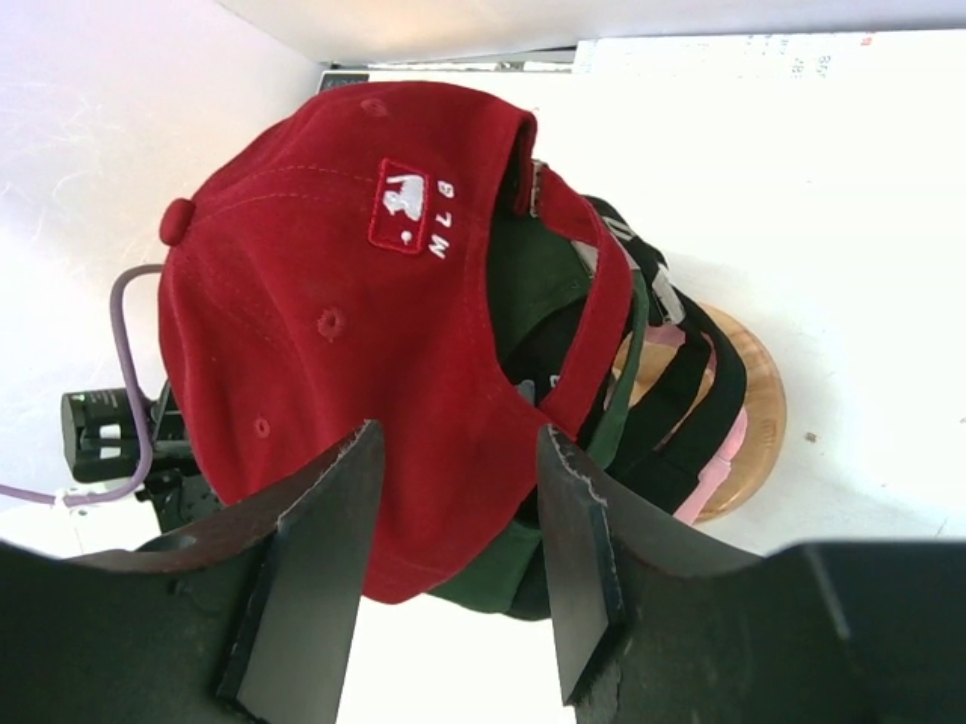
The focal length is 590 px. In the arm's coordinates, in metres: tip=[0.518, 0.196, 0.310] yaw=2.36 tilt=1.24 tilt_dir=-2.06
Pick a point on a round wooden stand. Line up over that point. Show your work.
Round wooden stand: at (752, 463)
Where the gripper would land: (641, 466)
Gap right in the picture ~ -0.003 m
Gap up in the picture ~ 0.013 m
Picture right, in the arm's axes = (cos(yaw), sin(yaw)) = (cos(2.36), sin(2.36)) = (-0.710, 0.704)
Picture up, in the arm's axes = (-sin(yaw), cos(yaw)) = (-0.704, -0.710)
Move = gap right * picture right + gap up * picture up = -0.003 * (-0.710, 0.704) + 0.013 * (-0.704, -0.710) = (-0.007, -0.011) m
Target = tip + move = (0.518, 0.196) + (-0.007, -0.011) = (0.511, 0.185) m
Length of the move = sqrt((-0.007)**2 + (-0.011)**2) = 0.013 m
Lined up to begin with (within 0.02 m)? 0.013 < 0.02, so yes
